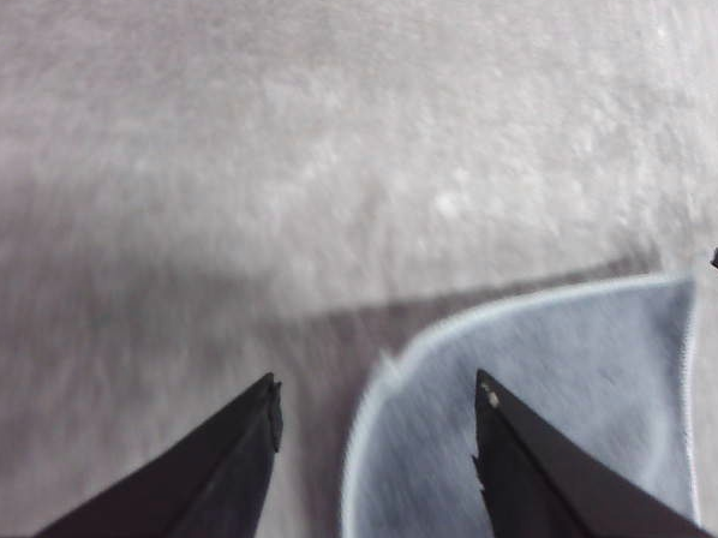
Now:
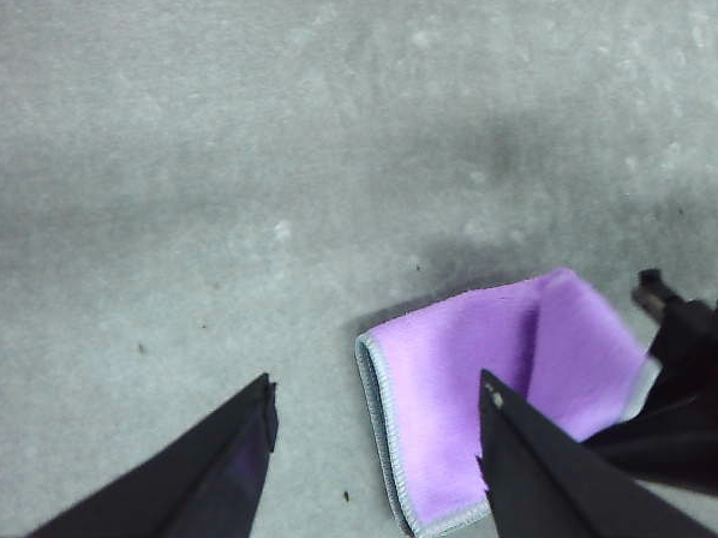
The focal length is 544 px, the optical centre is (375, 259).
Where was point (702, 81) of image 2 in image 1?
[696, 257]
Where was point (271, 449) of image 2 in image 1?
on the gripper
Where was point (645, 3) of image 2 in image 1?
[653, 164]
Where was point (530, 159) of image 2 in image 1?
[565, 378]
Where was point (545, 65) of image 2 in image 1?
[576, 243]
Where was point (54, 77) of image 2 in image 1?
out of view
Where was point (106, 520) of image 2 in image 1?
on the gripper
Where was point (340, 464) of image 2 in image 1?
out of view
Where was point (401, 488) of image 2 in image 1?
out of view
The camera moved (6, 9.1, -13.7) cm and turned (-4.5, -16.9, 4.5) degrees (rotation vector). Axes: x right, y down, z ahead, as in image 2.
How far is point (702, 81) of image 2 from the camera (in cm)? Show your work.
In image 1: (696, 257)
Lens distortion: small
With the camera's turn undone = (696, 257) rotated by (4.5, 16.9, -4.5) degrees = (967, 168)
Shift in x = 967 - 702 = 265 px
Pixels from centre = 967 - 375 = 592 px
Depth = (focal length · move right - pixels from centre · move ahead) / shift = (544 · 6 - 592 · (-13.7)) / 265 = (3264 - (-8110.4)) / 265 = 11374.4 / 265 = 42.9 cm
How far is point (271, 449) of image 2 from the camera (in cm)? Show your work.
In image 1: it moves with the camera, so can't triangulate
Depth ≈ 11.9 cm
